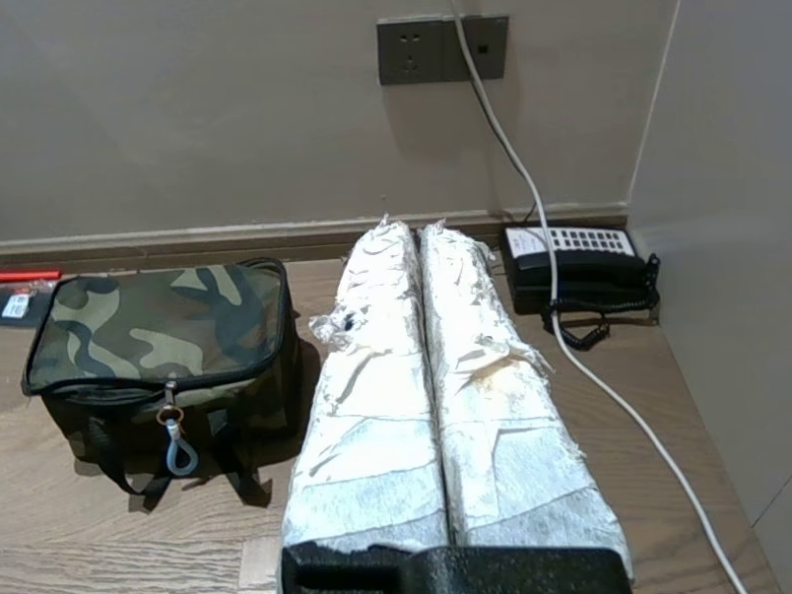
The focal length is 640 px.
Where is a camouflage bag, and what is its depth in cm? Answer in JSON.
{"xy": [164, 363], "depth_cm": 75.4}
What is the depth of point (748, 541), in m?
0.73
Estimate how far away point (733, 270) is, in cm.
75.6
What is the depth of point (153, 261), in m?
1.12
